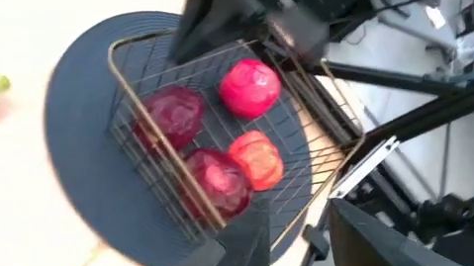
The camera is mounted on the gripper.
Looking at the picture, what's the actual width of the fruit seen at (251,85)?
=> roughly 8.0 cm
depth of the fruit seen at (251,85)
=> roughly 42.5 cm
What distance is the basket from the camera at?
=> roughly 55.6 cm
